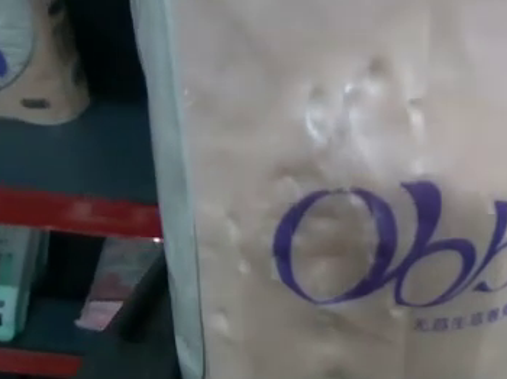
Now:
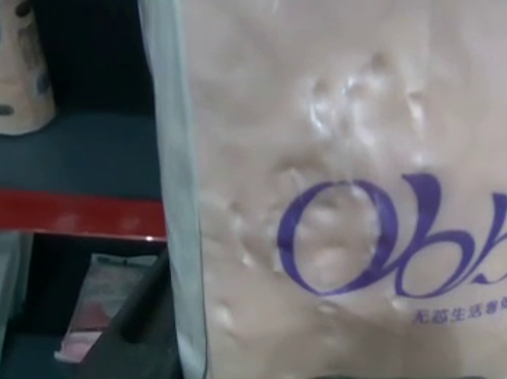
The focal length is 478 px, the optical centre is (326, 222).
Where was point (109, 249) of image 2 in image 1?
hidden
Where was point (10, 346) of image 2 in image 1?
[34, 310]
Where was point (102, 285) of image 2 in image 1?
[118, 256]
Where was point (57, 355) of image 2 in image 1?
[77, 322]
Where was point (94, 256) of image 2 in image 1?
hidden
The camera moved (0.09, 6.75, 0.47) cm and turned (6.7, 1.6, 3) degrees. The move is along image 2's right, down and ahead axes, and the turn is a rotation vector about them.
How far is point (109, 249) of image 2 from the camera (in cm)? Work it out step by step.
Same point in image 1: hidden, so can't triangulate
Estimated depth ≈ 88.7 cm
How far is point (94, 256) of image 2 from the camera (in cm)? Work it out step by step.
Same point in image 1: hidden, so can't triangulate
Estimated depth ≈ 87.7 cm
